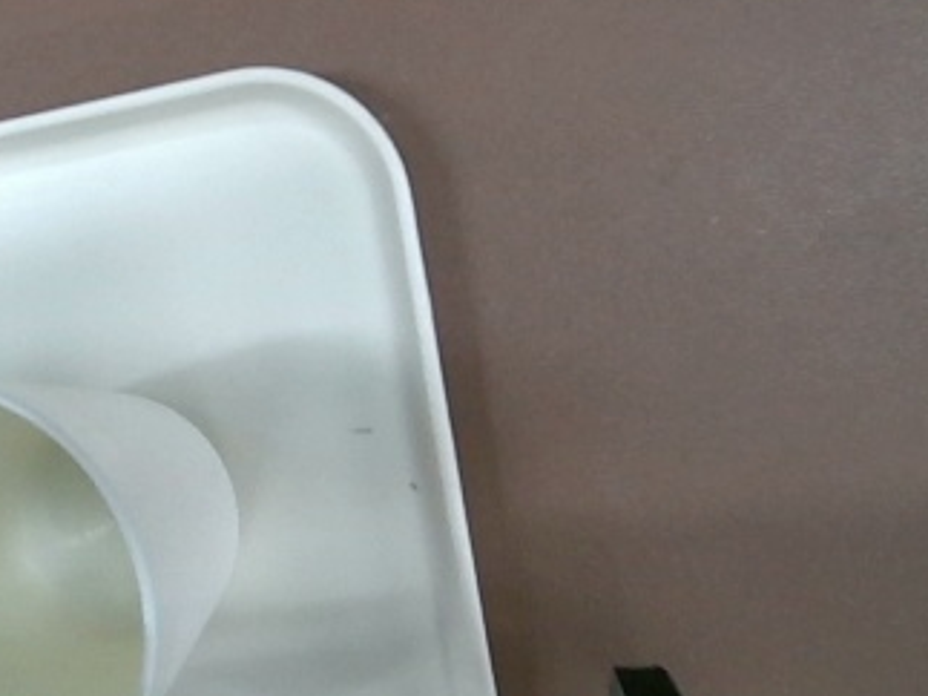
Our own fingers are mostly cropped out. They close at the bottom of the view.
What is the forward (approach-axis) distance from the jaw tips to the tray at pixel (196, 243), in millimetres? Approx. 92 mm.
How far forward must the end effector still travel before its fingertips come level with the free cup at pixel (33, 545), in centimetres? About 9.0 cm along the axis.
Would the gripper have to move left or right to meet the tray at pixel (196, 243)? Left, as far as I can tell.
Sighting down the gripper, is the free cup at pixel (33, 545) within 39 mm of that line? no
